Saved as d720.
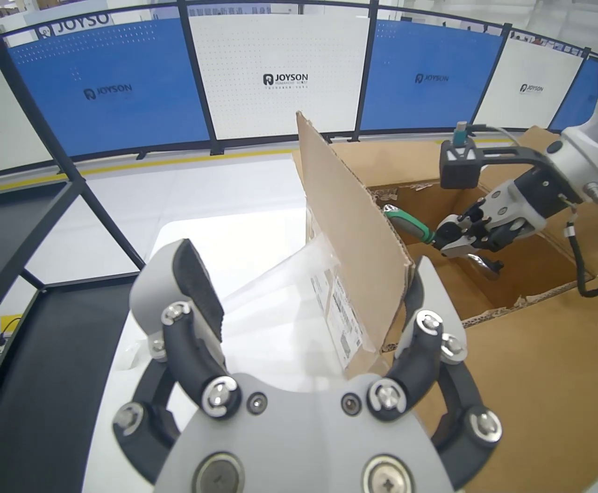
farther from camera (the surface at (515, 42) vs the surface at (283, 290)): The surface at (515, 42)
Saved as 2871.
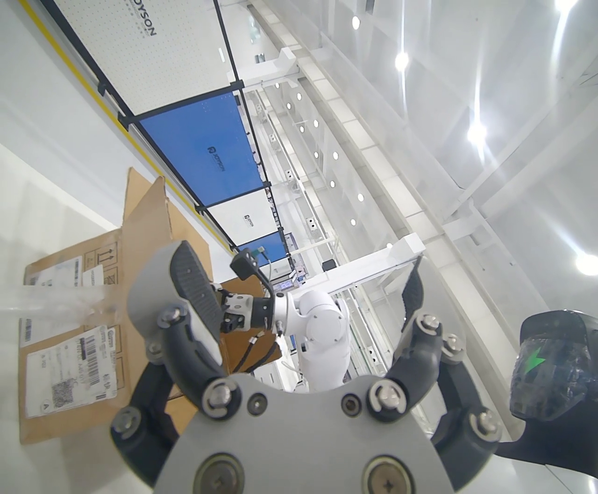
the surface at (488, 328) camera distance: 4328 millimeters
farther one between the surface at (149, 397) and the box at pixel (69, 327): The box at pixel (69, 327)
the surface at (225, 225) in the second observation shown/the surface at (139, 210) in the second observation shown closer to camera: The surface at (139, 210) in the second observation shown
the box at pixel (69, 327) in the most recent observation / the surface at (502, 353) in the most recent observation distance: 6088 millimeters
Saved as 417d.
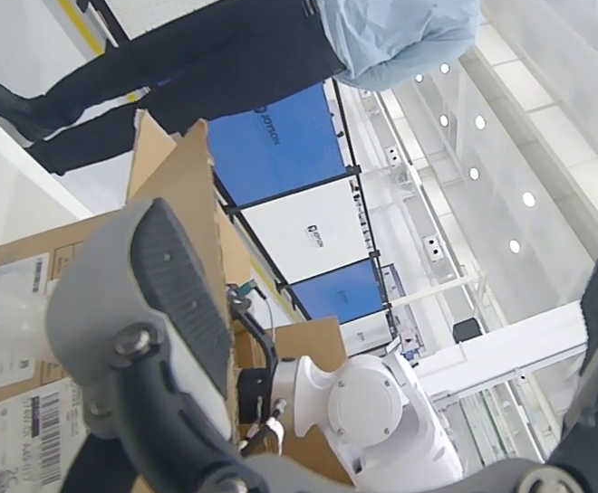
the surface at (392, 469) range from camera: 423 millimeters
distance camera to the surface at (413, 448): 424 millimeters
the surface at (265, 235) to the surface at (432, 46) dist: 2680 millimeters
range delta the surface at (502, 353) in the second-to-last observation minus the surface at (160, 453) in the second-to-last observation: 4113 millimeters
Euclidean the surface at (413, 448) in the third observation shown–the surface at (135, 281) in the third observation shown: 408 millimeters
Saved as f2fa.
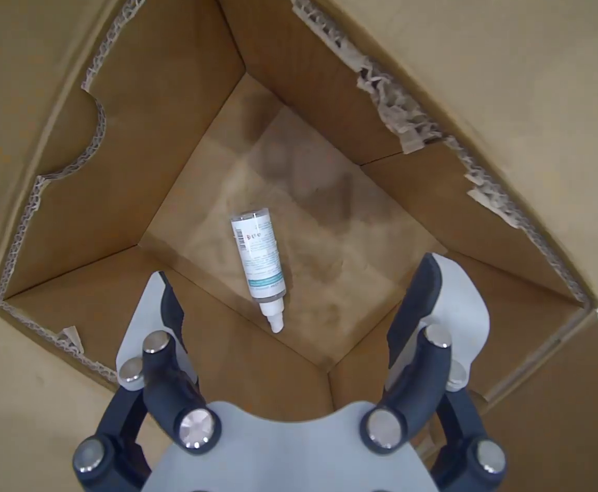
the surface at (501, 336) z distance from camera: 173 millimeters
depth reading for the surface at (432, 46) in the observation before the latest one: 1348 millimeters
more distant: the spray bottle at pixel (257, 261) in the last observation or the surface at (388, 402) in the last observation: The spray bottle at pixel (257, 261) in the last observation
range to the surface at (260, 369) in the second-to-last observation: 475 millimeters
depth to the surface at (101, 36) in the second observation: 1417 millimeters
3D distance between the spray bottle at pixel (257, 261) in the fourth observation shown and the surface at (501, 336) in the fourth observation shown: 211 millimeters
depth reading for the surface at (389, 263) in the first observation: 120 millimeters
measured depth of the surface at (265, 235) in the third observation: 3869 millimeters
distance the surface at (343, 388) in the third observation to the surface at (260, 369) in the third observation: 91 millimeters
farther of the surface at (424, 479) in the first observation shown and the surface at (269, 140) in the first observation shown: The surface at (269, 140) in the first observation shown
